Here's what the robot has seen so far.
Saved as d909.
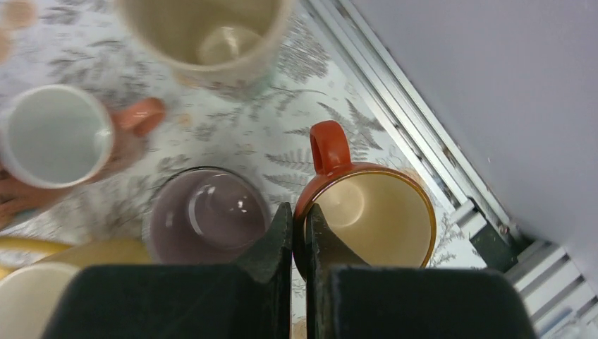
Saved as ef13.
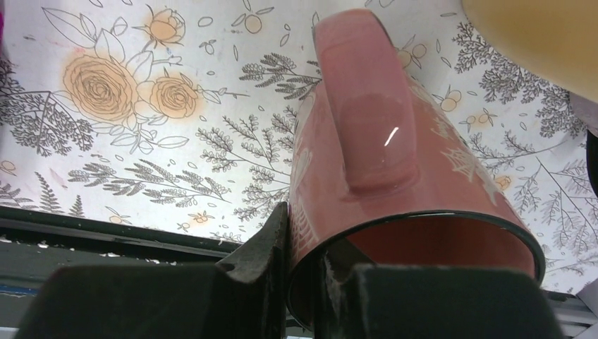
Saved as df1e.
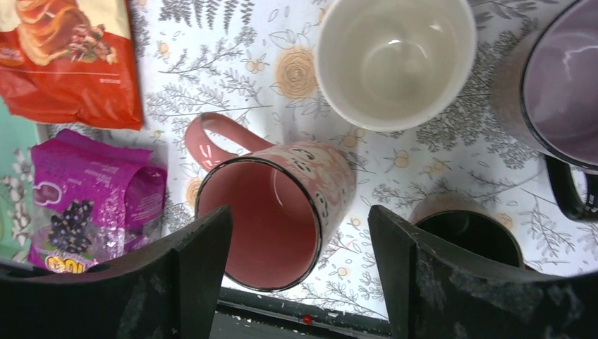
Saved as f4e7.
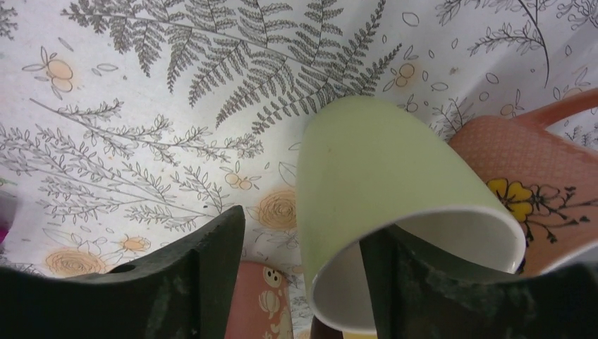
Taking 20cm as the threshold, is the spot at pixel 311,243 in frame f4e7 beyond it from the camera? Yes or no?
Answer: No
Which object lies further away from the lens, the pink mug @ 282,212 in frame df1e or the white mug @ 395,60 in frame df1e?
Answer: pink mug
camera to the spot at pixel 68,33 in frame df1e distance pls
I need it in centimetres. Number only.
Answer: 32.4
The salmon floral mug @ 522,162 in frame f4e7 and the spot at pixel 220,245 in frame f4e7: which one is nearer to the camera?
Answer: spot at pixel 220,245 in frame f4e7
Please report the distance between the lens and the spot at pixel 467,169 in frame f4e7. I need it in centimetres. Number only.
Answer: 11.4
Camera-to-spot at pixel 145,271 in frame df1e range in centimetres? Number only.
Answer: 7.1
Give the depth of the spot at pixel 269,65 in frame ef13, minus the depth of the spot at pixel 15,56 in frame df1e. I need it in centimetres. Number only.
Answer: -17.4
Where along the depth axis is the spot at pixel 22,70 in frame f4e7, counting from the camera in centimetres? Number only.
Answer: 14.5
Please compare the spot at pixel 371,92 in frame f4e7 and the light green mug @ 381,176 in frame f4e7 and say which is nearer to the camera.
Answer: light green mug @ 381,176 in frame f4e7
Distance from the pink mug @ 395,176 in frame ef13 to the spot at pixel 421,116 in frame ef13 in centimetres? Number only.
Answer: 4.3
